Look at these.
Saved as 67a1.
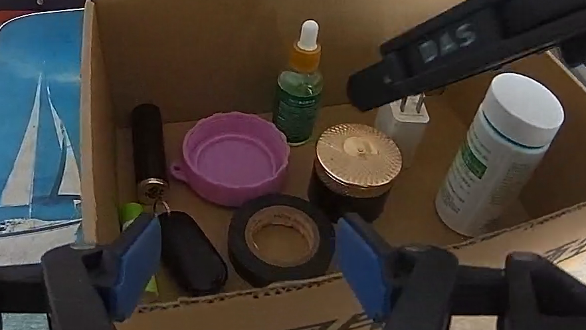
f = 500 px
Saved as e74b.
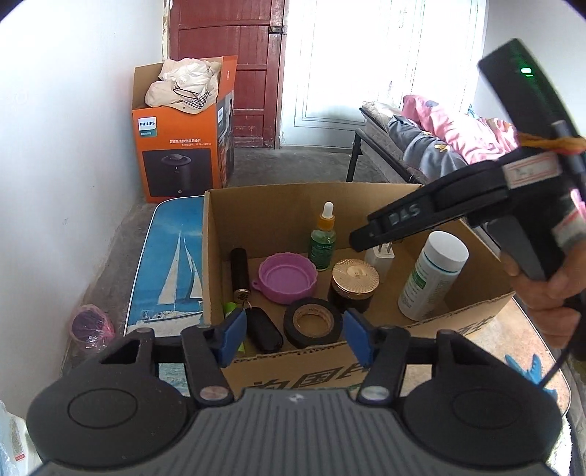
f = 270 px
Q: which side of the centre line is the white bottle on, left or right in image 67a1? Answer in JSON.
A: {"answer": "right"}
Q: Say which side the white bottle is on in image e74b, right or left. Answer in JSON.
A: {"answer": "right"}
